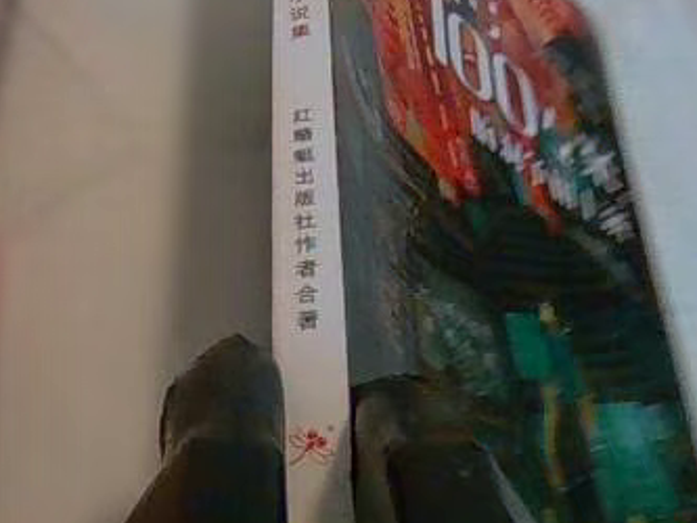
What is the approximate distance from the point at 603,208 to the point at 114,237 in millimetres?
134

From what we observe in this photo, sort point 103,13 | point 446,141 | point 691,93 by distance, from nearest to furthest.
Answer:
point 446,141 < point 103,13 < point 691,93

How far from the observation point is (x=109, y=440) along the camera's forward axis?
17.2 centimetres

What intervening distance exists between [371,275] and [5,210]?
0.104 m

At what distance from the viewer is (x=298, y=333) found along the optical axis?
11.0 cm

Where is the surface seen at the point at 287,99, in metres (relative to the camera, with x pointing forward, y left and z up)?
(0.140, 0.010, 0.026)

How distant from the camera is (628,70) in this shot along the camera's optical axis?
11.97 inches

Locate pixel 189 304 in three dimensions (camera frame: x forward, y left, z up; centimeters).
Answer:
(19.6, 3.7, -1.0)

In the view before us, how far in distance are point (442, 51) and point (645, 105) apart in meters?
0.109

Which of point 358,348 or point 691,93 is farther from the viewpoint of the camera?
point 691,93

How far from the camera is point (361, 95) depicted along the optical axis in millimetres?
158

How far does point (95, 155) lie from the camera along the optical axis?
8.33 inches

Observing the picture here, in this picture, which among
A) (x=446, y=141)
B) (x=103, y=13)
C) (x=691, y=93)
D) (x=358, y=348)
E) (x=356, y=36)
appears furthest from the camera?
(x=691, y=93)

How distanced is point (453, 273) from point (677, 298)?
10.0 cm

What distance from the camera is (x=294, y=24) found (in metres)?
0.151

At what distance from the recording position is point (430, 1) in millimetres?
221

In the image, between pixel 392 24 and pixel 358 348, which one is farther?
pixel 392 24

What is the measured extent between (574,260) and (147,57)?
0.413 feet

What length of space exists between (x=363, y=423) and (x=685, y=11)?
0.296 meters

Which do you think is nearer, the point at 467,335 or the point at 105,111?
the point at 467,335

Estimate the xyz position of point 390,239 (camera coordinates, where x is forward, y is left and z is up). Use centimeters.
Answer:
(15.4, -0.7, 0.4)

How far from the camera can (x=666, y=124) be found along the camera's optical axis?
0.294 meters

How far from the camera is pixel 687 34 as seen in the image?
1.080 feet
